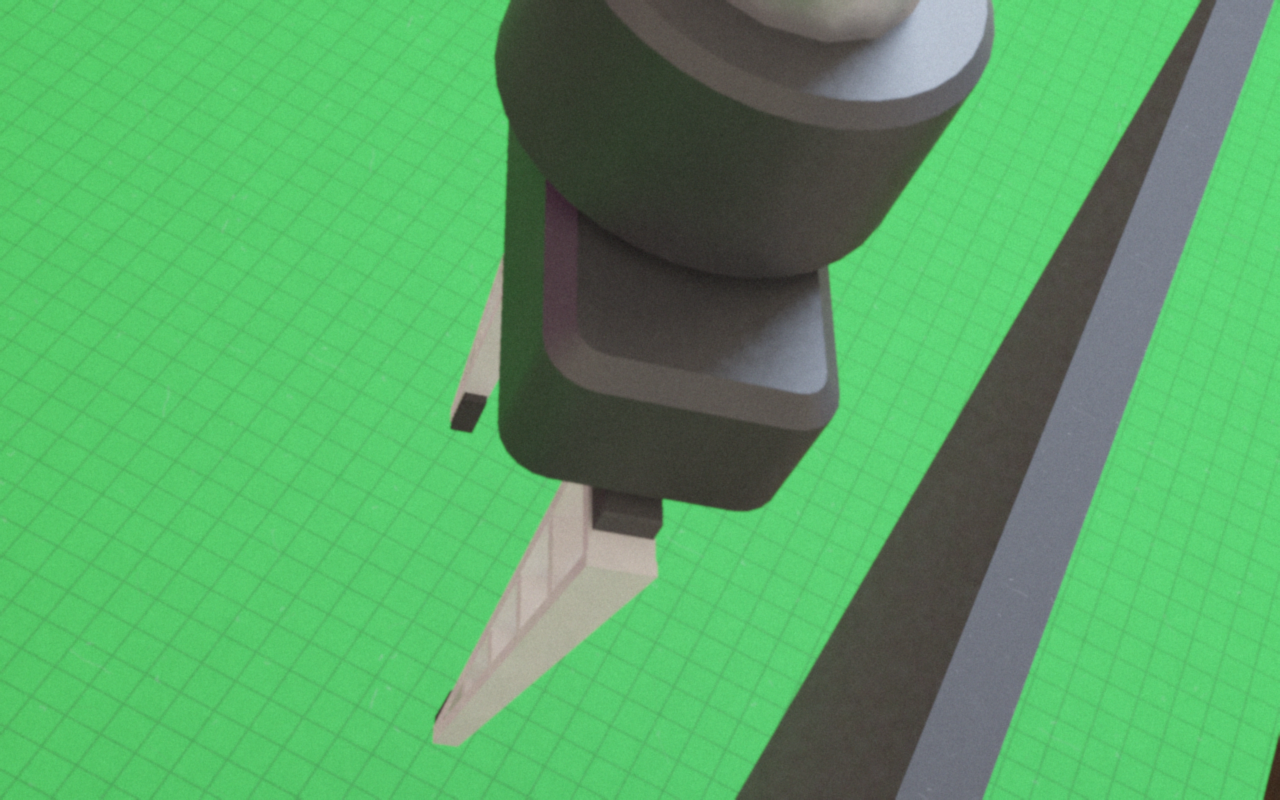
Can you tell how far the surface at (545, 164) is from the camera?
a: 191 millimeters b: 302 millimeters c: 76 millimeters d: 120 millimeters
b
Tell me the distance from the viewpoint to the surface at (553, 110).
a: 927 millimeters b: 524 millimeters c: 296 millimeters
c
Going by depth from the camera, is the surface at (1098, 125) the nearer one relative to the surface at (811, 245)?
a: Yes b: No
b
How do the surface at (129, 636) and the surface at (767, 12) compare, which is closer to the camera?
a: the surface at (767, 12) b: the surface at (129, 636)
a
